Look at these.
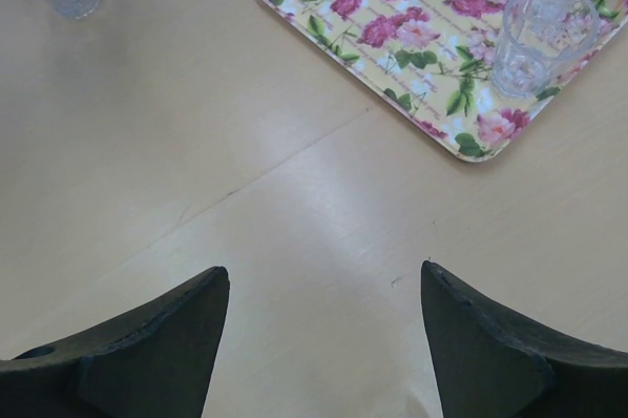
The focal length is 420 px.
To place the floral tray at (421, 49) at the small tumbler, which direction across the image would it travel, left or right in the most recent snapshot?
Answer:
right
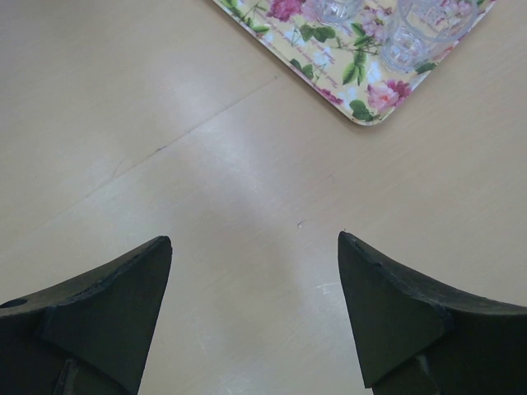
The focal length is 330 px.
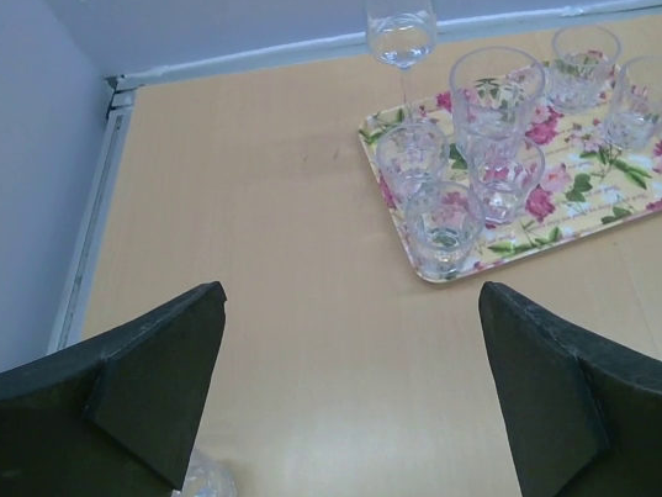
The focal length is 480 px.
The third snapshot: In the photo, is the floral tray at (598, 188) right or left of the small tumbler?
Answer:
right
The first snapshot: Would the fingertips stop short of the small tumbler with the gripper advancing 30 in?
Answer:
No.
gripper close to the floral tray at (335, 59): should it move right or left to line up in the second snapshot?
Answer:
right
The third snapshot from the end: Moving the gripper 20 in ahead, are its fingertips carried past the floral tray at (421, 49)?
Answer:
Yes.
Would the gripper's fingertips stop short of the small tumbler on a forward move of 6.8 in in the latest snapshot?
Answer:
Yes.
